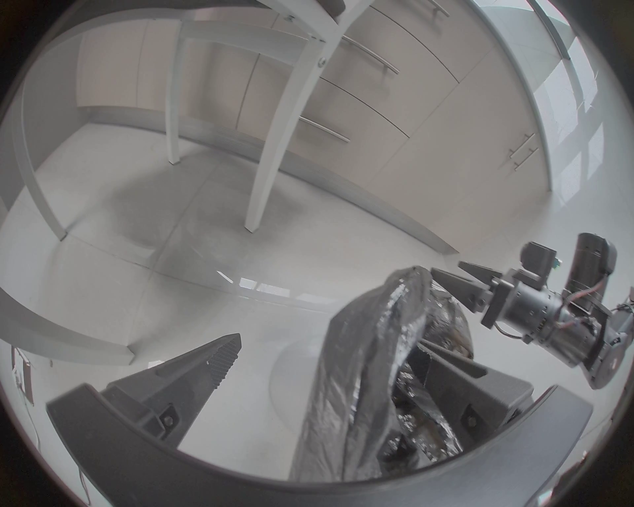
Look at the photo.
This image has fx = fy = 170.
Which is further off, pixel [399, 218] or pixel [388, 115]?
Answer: pixel [399, 218]
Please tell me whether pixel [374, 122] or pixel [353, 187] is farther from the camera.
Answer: pixel [353, 187]
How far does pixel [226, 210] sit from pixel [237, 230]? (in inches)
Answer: about 2.7in
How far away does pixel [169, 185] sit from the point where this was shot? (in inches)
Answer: about 13.4in
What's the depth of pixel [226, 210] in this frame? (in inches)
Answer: about 15.4in
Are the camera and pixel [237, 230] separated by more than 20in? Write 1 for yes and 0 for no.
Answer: 0
